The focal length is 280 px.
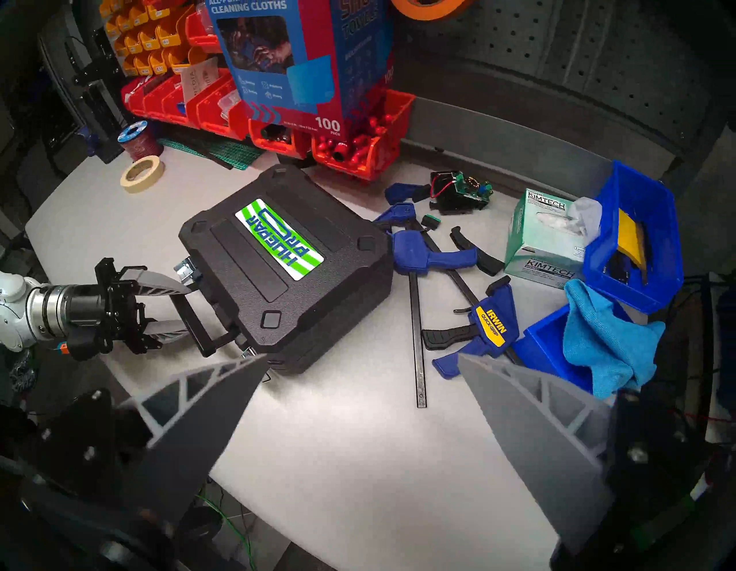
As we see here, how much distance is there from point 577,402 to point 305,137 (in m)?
0.49

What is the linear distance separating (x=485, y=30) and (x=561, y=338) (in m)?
0.44

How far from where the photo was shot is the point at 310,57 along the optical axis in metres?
0.29

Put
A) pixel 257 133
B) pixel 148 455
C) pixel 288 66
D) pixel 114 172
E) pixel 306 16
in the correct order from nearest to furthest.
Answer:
pixel 148 455
pixel 306 16
pixel 288 66
pixel 257 133
pixel 114 172

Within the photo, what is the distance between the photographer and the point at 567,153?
0.37 metres

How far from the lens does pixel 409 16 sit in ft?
0.99

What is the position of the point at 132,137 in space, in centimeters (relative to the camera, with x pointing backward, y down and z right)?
(-59.5, -36.7, -58.2)

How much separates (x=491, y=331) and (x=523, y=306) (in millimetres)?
86

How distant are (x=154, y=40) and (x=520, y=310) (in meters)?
0.97

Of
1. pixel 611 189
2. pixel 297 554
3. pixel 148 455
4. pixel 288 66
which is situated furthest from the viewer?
pixel 297 554

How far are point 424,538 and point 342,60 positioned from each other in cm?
55.2

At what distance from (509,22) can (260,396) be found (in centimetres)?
59.9

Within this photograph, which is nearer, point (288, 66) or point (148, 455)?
point (148, 455)

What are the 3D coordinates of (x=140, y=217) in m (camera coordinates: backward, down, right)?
(-0.562, -0.146, -0.498)

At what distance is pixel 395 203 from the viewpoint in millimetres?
480

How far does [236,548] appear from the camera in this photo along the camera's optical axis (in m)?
0.81

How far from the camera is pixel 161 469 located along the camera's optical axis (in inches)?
2.12

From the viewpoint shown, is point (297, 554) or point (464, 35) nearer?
point (464, 35)

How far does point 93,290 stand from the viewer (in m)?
0.30

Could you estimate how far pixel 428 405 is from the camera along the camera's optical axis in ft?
1.14

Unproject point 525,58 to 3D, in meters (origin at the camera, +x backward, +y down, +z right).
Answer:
(-0.318, -0.304, 0.220)

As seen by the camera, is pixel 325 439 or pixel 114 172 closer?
pixel 325 439

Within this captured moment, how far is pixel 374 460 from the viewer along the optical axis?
0.32 m
